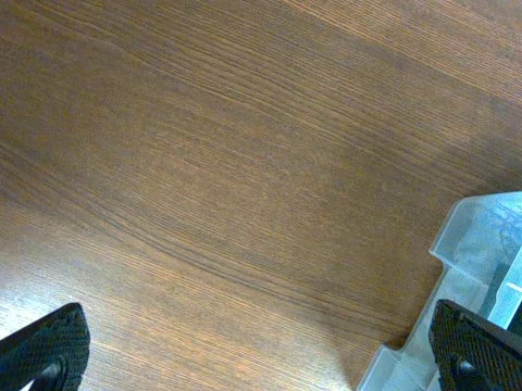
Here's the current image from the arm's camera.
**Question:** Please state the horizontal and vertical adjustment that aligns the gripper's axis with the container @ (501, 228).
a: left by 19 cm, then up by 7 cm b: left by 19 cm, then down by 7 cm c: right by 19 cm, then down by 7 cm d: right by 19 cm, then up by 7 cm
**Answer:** c

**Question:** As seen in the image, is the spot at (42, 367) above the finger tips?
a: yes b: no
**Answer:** b

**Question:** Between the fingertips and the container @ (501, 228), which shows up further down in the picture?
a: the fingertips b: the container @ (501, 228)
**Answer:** a

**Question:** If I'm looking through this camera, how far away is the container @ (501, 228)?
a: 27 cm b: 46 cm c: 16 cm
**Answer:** a

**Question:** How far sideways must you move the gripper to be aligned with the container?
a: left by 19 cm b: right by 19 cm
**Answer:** b

